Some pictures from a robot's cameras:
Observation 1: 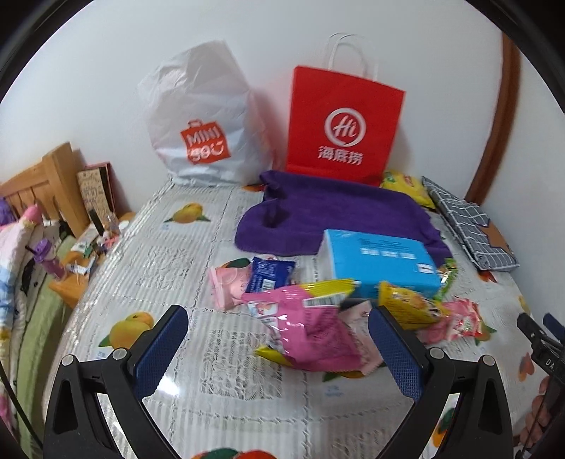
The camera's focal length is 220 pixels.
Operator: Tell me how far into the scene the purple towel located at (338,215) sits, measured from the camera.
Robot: ~39.9 cm.
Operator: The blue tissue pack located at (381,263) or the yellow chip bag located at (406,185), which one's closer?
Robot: The blue tissue pack.
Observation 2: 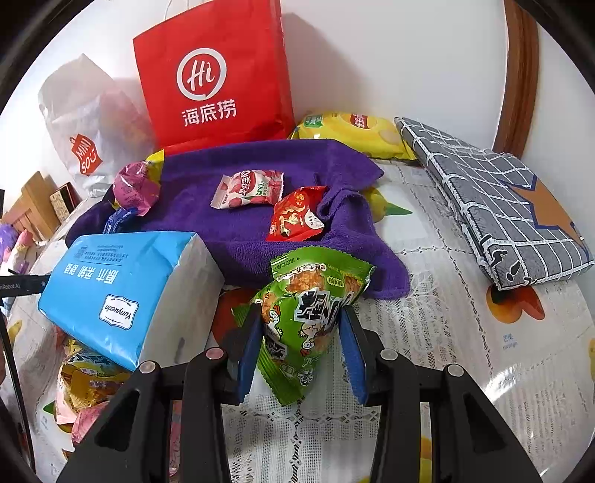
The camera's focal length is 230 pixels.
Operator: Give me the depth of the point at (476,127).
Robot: ~32.5 cm.
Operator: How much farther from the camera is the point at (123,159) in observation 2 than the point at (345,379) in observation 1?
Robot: 11.5 cm.
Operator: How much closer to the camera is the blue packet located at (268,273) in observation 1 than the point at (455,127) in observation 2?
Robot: 9.8 cm.
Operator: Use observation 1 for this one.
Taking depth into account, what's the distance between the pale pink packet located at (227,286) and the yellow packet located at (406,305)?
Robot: ~19.4 cm.
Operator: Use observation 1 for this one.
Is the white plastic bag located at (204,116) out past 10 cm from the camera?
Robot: Yep.
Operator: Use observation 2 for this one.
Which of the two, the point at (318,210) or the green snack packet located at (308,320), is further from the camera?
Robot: The point at (318,210).
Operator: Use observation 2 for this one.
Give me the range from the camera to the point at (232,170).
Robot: ~29.1 cm.
